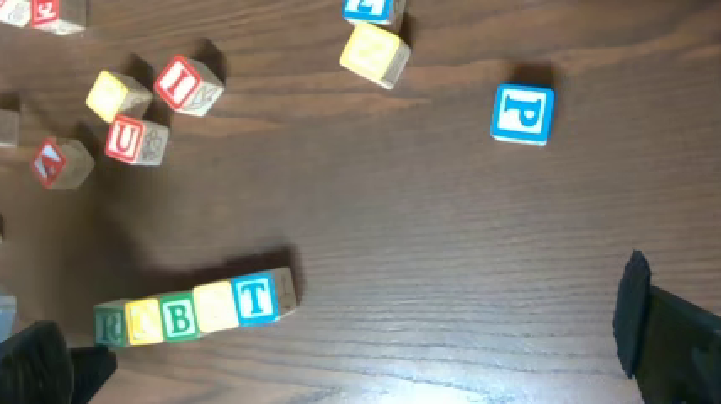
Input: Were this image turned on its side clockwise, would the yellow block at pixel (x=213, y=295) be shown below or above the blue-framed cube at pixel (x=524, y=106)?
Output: Above
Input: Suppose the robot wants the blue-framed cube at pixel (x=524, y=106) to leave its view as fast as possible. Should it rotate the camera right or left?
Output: Left
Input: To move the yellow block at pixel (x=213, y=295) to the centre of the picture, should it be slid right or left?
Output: Right
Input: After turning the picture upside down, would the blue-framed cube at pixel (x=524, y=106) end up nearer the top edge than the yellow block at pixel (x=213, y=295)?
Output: No
